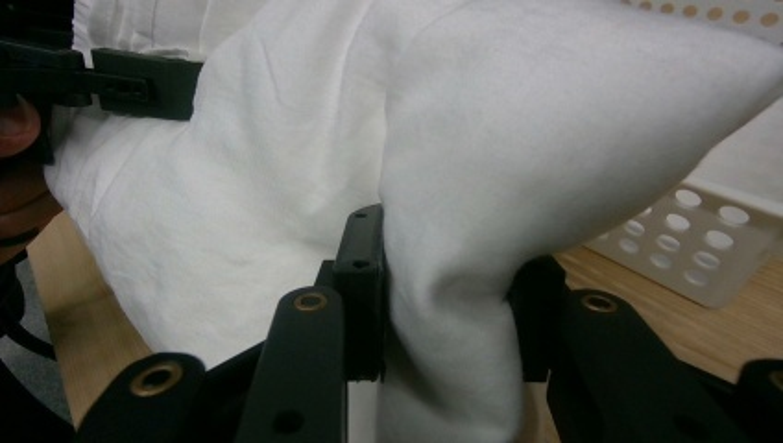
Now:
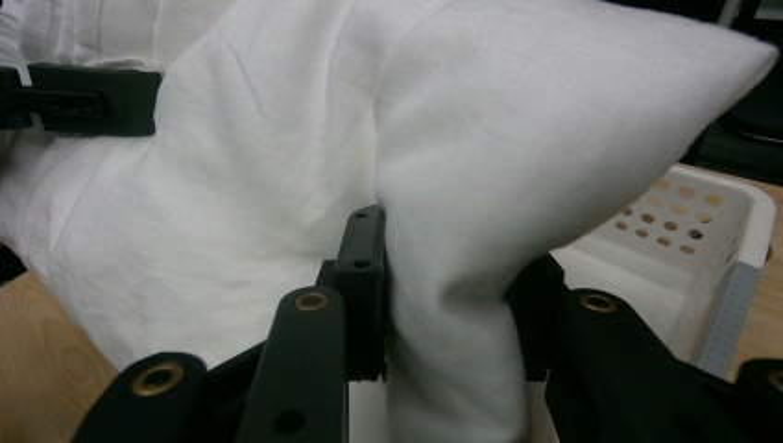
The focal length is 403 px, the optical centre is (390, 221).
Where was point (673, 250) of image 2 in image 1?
out of view
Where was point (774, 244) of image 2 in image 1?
out of view
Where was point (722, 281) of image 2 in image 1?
out of view
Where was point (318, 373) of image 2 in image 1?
on the gripper
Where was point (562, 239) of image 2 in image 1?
on the gripper
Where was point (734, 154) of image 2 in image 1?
out of view
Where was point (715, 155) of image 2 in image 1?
out of view
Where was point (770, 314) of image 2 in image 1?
out of view
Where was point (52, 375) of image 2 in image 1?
hidden
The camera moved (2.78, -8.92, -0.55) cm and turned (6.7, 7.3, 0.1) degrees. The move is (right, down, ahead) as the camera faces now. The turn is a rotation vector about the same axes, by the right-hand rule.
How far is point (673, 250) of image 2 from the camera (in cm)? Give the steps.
In image 1: out of view, so can't triangulate
Depth by eye ~ 29.2 cm
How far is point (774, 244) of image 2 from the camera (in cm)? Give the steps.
In image 1: out of view, so can't triangulate
Depth by eye ~ 30.3 cm
